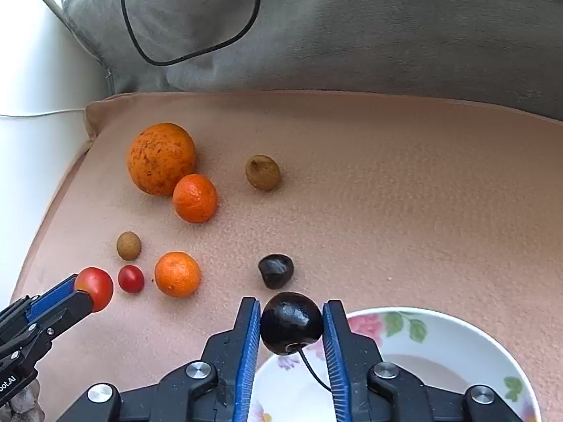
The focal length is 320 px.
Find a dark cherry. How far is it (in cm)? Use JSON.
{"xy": [291, 320], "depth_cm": 11.3}
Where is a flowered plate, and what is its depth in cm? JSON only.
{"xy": [449, 354], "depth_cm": 15.0}
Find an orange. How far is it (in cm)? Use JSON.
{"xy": [163, 155], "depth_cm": 27.4}
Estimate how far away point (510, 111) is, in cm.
19.9
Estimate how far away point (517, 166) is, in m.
0.19
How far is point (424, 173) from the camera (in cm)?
22.2
